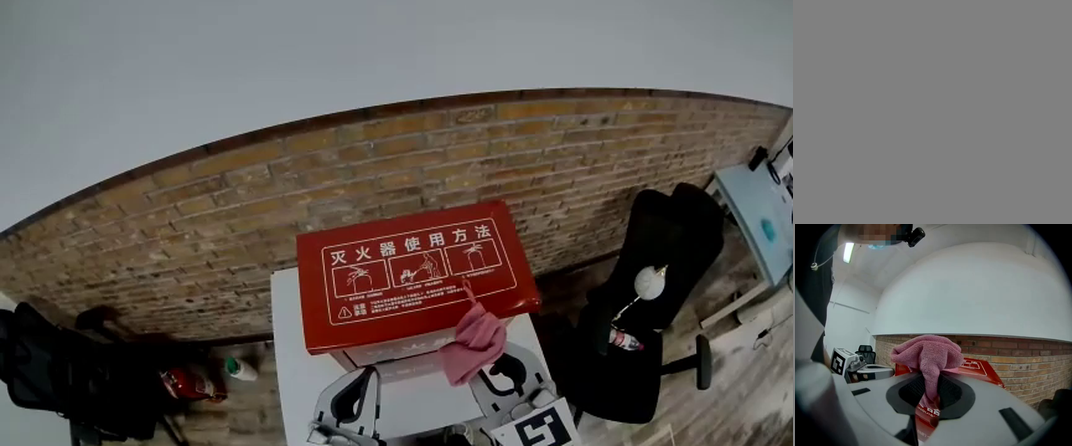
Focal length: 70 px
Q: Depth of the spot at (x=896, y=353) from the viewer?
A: 9.5 centimetres.
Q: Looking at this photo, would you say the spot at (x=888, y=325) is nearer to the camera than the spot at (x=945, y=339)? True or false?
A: False.
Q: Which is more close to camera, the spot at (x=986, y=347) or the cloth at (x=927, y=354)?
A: The cloth at (x=927, y=354).
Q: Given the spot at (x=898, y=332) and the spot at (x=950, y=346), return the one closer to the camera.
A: The spot at (x=950, y=346).
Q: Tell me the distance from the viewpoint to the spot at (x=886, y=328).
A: 96.9 centimetres.
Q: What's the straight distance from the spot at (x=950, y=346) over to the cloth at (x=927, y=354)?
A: 3.3 centimetres.
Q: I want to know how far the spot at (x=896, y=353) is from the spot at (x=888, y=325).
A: 110.9 centimetres.
